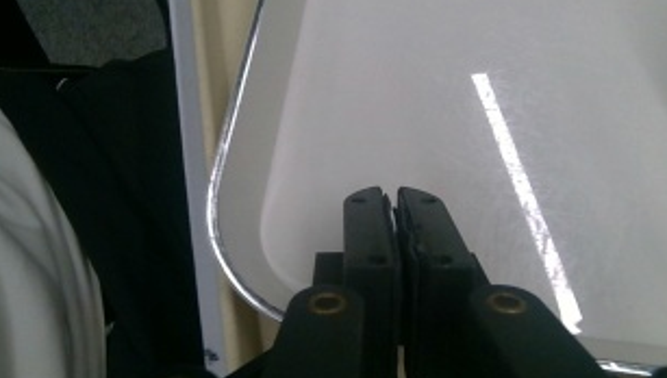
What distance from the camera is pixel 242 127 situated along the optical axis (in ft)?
0.459

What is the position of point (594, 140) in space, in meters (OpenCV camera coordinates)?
(0.084, -0.016, 0.149)

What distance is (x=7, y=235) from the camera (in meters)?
0.182

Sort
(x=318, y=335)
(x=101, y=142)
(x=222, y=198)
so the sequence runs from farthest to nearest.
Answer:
1. (x=101, y=142)
2. (x=222, y=198)
3. (x=318, y=335)

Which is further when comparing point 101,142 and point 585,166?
point 101,142

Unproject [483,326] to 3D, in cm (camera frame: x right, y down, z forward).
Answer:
(2.1, 1.9, 6.5)

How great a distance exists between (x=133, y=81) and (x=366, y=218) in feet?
0.763

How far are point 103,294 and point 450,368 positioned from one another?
167mm

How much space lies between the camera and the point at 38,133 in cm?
22.9

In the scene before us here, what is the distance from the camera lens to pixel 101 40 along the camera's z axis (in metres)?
0.946

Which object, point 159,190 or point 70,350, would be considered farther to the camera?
point 159,190

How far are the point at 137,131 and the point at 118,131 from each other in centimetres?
1.0

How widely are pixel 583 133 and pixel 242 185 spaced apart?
4.28 inches

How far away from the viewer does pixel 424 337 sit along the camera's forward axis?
78mm

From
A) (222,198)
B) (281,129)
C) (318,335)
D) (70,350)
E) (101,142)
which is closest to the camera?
(318,335)

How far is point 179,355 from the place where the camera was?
19.6 cm

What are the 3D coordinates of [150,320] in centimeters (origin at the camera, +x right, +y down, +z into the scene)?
(-7.5, 5.5, 19.7)

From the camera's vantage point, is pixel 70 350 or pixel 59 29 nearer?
pixel 70 350

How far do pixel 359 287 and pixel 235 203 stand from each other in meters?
0.066

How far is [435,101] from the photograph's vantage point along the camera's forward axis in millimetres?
153

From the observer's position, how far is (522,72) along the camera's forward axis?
0.514ft

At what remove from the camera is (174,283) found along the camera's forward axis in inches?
8.25

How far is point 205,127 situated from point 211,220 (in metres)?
0.028
